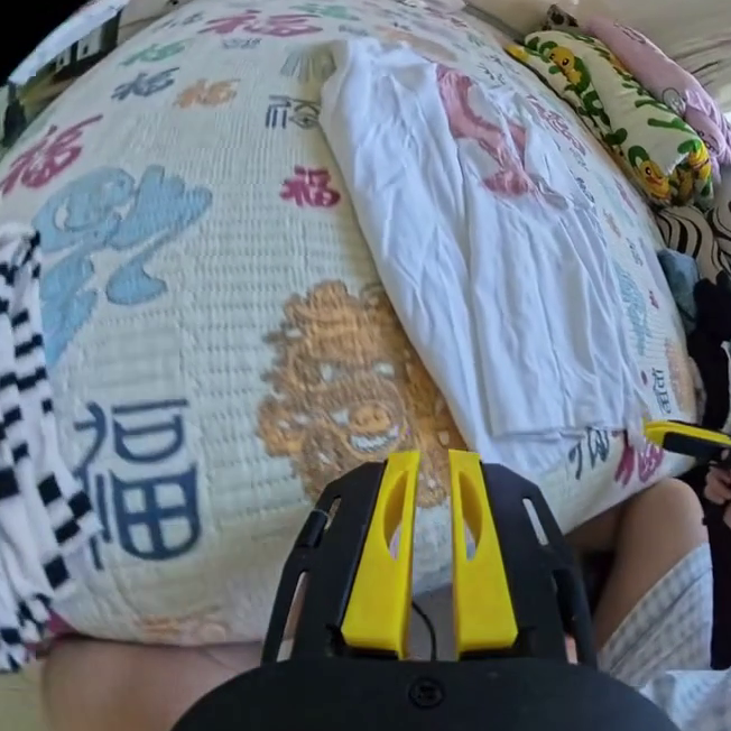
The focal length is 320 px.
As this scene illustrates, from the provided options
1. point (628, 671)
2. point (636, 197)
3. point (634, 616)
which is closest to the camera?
point (628, 671)

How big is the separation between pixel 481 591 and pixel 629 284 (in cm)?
64.0

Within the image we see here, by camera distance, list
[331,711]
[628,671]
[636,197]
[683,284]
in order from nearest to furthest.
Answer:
[331,711], [628,671], [683,284], [636,197]

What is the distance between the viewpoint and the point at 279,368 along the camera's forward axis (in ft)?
0.648

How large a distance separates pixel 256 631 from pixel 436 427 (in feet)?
0.594

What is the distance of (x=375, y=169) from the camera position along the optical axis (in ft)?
0.854

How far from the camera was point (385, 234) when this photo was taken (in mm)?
246

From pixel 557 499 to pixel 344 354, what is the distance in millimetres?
237

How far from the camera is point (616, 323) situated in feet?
1.218

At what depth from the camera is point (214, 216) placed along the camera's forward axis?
21.5 cm

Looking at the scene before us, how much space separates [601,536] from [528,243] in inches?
18.92

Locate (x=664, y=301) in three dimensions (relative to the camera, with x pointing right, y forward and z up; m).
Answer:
(0.718, 0.561, 0.219)

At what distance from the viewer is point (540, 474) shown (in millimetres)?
236

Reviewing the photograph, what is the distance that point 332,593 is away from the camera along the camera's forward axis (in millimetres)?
61

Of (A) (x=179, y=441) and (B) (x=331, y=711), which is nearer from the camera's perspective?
(B) (x=331, y=711)

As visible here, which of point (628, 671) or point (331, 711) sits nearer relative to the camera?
point (331, 711)

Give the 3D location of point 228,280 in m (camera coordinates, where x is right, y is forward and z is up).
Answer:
(-0.092, 0.205, 0.059)

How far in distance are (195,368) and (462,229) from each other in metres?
0.256

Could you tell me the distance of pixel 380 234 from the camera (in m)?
0.245

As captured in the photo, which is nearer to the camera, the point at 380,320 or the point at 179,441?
the point at 179,441

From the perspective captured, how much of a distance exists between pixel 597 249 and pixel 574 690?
1.857 ft

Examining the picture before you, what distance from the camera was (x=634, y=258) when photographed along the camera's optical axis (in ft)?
1.683

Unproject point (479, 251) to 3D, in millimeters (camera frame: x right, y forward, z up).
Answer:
(103, 288, 114)
